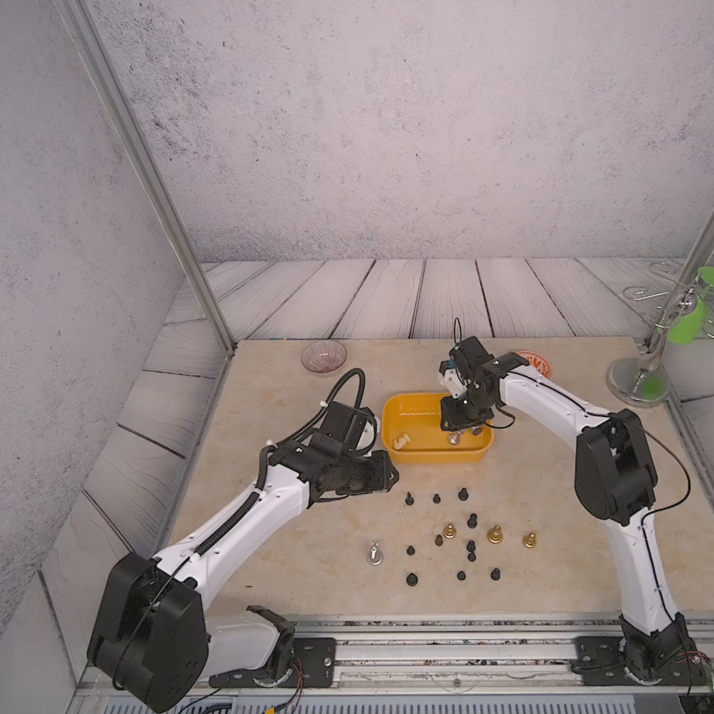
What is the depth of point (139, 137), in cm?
84.8
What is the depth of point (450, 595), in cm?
81.9
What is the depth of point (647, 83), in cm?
80.3
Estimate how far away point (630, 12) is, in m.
0.726
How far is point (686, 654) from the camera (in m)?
0.748
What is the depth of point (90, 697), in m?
0.724
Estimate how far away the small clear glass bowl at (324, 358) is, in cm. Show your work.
Physical size: about 11.8 cm
Opposite edges: (301, 358), (347, 358)
Size in the image = 347 - 301 = 46 px
Focal length: about 450 px
Distance = focal length * physical size / size in the image = 450 * 11.8 / 46 = 115.4 cm
